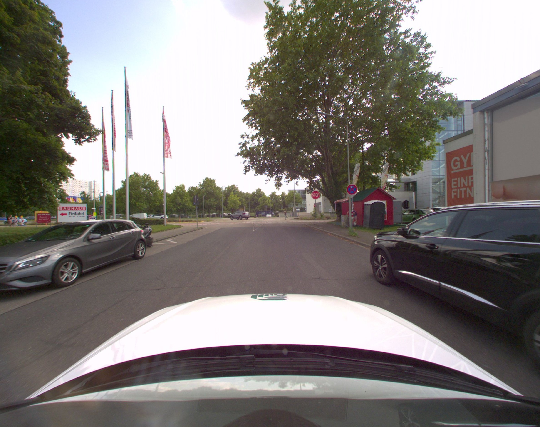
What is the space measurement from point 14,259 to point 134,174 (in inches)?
3172

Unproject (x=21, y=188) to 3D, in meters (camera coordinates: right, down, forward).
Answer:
(-19.98, -2.02, 17.27)

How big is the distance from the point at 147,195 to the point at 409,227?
81.7 meters

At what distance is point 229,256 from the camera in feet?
24.4

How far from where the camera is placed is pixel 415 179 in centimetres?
6000

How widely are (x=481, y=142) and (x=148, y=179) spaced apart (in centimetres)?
8331

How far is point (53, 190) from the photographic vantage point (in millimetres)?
18698

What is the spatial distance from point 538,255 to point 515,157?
12.8m

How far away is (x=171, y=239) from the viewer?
13.0 metres

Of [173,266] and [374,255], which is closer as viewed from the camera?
[374,255]

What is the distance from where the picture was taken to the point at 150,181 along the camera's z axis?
75.8 meters

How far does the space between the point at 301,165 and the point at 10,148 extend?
24391mm

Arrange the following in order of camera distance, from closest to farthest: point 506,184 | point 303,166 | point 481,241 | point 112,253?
point 481,241 < point 112,253 < point 506,184 < point 303,166

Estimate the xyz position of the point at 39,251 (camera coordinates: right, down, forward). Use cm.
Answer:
(-478, 78, 449)

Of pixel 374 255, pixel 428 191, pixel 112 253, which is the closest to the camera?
pixel 374 255

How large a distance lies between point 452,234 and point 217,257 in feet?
19.9

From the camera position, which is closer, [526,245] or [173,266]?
[526,245]

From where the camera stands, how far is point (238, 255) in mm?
7464

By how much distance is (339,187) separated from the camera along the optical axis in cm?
2433

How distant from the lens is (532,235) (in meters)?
2.23

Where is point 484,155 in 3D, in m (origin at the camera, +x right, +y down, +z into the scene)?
(11.48, -3.09, 11.99)

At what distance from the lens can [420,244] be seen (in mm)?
3564

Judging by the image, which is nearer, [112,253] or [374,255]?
[374,255]
